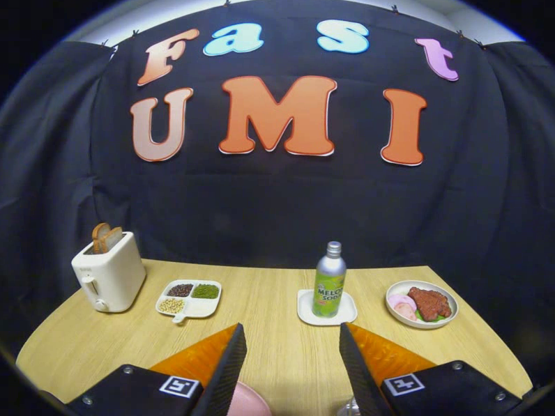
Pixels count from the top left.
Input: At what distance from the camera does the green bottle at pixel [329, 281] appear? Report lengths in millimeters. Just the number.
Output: 412
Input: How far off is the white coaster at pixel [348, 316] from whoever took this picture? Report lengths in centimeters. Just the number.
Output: 43.5
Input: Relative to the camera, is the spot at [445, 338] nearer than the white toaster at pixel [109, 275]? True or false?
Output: true
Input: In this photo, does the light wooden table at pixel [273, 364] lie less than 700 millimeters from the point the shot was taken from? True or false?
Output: true
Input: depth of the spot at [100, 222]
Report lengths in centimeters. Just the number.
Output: 79.6
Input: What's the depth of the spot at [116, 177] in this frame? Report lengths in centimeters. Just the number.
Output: 78.3
